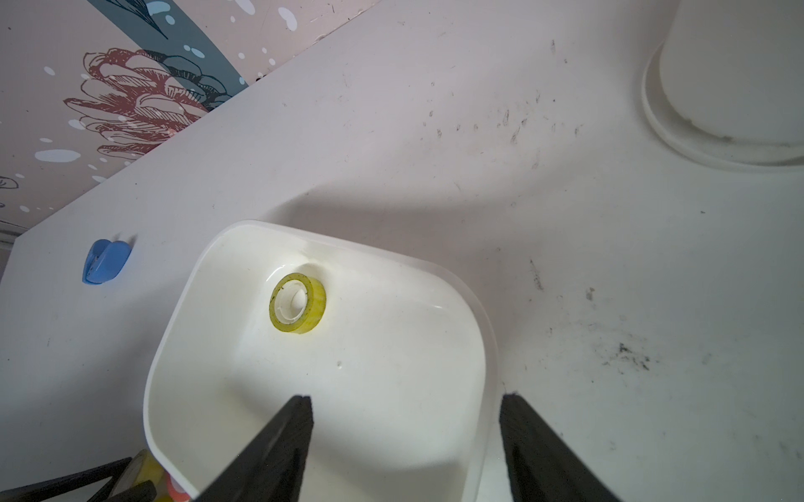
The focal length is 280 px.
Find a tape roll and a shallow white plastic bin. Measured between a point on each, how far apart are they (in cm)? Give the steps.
Tape roll: at (297, 306), depth ≈ 26.2 cm
Shallow white plastic bin: at (395, 363), depth ≈ 21.5 cm
Gap in the image plane ≈ 9.7 cm
Depth gap = 26.2 - 21.5 = 4.7 cm
Total distance = √(gap in the image plane² + depth gap²) = √(9.7² + 4.7²) = 10.8 cm
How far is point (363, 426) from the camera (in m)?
0.21
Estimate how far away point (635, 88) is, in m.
0.21
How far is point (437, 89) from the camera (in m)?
0.28
